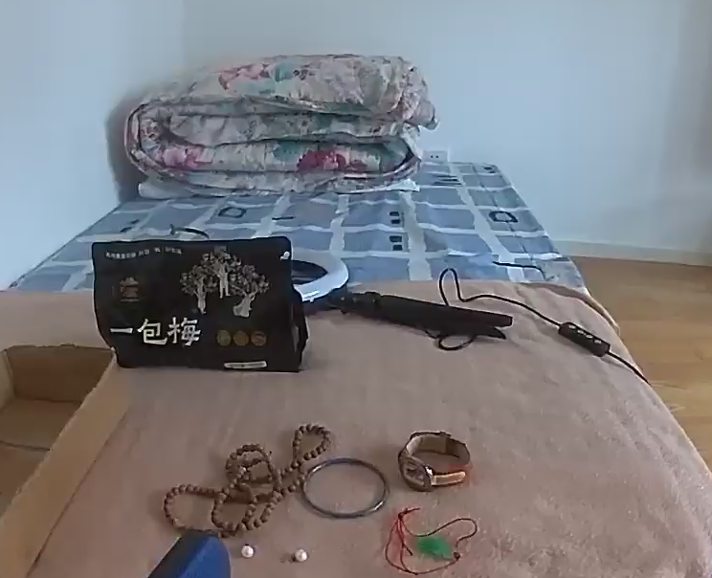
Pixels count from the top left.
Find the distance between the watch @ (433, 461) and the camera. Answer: 478 millimetres
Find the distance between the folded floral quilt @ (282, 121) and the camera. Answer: 1356 millimetres
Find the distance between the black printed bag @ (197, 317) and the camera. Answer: 621 millimetres
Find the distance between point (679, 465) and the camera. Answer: 463 millimetres
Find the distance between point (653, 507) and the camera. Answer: 411 millimetres
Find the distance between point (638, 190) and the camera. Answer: 1839 millimetres
